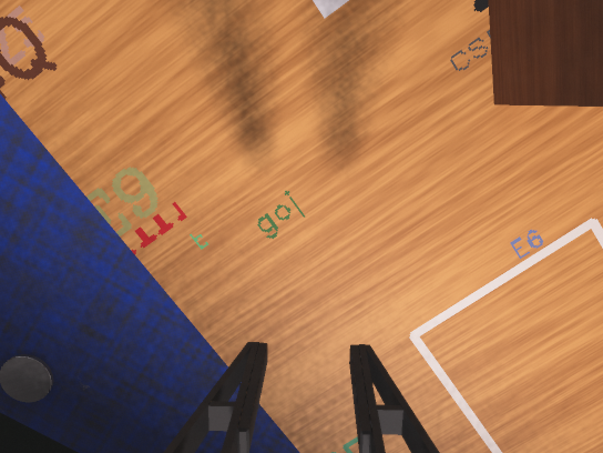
What is the distance between the surface at <193, 154> and the coin at <26, 378>, measured point to point, in centimetres? Round it. Just the number. 11
Estimate depth: the coin at <26, 378>. In centimetres, please. Round it. Just the number. 19
Camera distance of the surface at <193, 154>, in centimetres? Round it. Just the number. 17
Quick check: how far is the surface at <147, 365> from the surface at <458, 280>, in centimetres? Round it. Just the number. 13
What's the z-distance of the surface at <147, 365> from the camera, in centimetres? Round it. Just the number. 19
Which of the surface at <380, 10> and the surface at <458, 280> is at the greater distance from the camera? surface at <458, 280>
How far away from the viewer does the surface at <201, 6> sit, in centimetres? Round it. Just the number. 16
